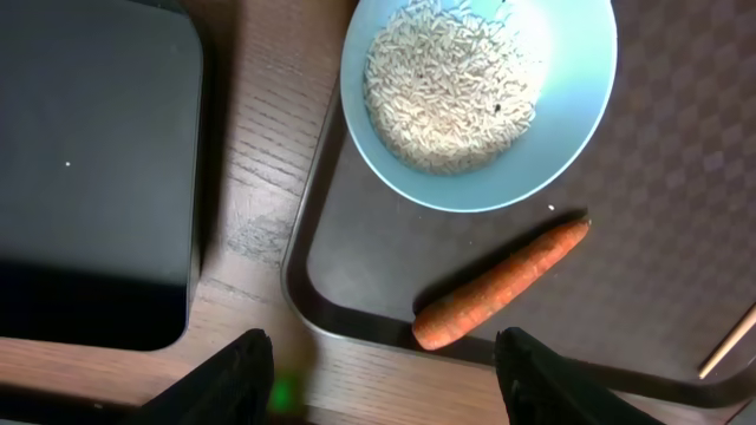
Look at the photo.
I need the approach-axis distance from the fingertips to the carrot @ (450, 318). [centimeters]
about 11.8 centimetres
So if I just push forward from here, do I pass within 5 centimetres of the carrot?
no
